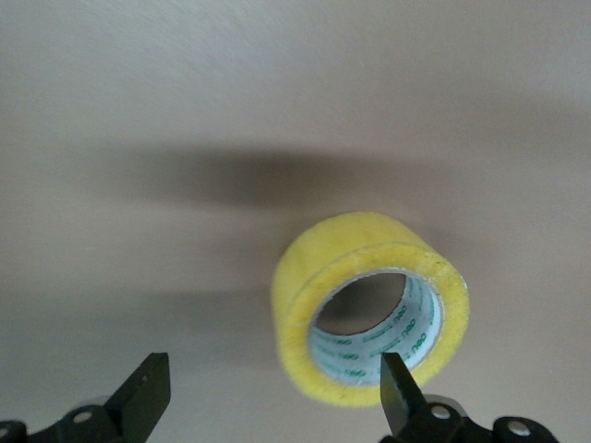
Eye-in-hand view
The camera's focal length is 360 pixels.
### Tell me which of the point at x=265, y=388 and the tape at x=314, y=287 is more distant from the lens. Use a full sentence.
Between the point at x=265, y=388 and the tape at x=314, y=287, the greater distance from the camera belongs to the point at x=265, y=388.

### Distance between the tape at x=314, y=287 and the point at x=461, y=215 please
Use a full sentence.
A string stretched from the tape at x=314, y=287 to the point at x=461, y=215 would measure 0.111 m.

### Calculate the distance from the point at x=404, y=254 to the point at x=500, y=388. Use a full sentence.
A string stretched from the point at x=404, y=254 to the point at x=500, y=388 would measure 0.192 m.

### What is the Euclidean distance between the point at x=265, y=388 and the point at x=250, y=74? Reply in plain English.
Straight-line distance, the point at x=265, y=388 to the point at x=250, y=74: 0.189 m.

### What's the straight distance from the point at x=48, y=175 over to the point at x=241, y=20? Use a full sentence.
The straight-line distance between the point at x=48, y=175 and the point at x=241, y=20 is 0.115 m.

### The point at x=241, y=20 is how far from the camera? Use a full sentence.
Measured from the camera, the point at x=241, y=20 is 0.159 m away.

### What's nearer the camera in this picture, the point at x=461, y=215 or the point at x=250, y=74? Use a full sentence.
Of the point at x=461, y=215 and the point at x=250, y=74, the one in front from the camera's view is the point at x=250, y=74.

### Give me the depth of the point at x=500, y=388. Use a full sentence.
In camera coordinates, the point at x=500, y=388 has a depth of 0.269 m.

